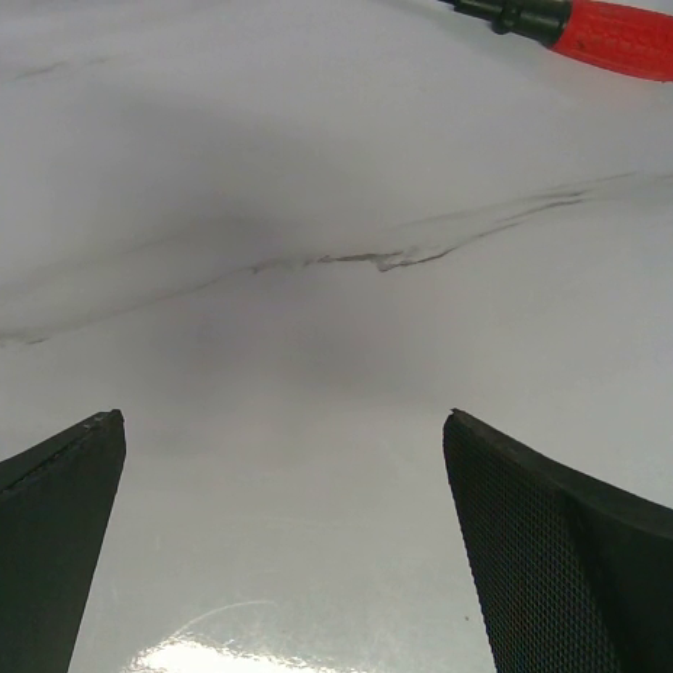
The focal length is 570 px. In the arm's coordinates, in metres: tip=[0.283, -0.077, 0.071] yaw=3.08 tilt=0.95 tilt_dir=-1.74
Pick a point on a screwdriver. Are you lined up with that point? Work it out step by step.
Screwdriver: at (636, 42)
Where the gripper would land if it went straight down: (240, 409)
Offset right in the picture ≈ 0.153 m
Offset up in the picture ≈ 0.142 m
Picture right, in the arm's axes = (cos(yaw), sin(yaw)) = (cos(3.08), sin(3.08)) = (-0.998, 0.062)
Picture up, in the arm's axes = (-sin(yaw), cos(yaw)) = (-0.062, -0.998)
Move = offset right * picture right + offset up * picture up = 0.153 * (-0.998, 0.062) + 0.142 * (-0.062, -0.998) = (-0.161, -0.132) m
New position = tip + move = (0.283, -0.077) + (-0.161, -0.132) = (0.122, -0.209) m
Distance to move = sqrt((-0.161)^2 + (-0.132)^2) = 0.208 m
Lined up (within 0.02 m)? 0.208 >= 0.02, so no
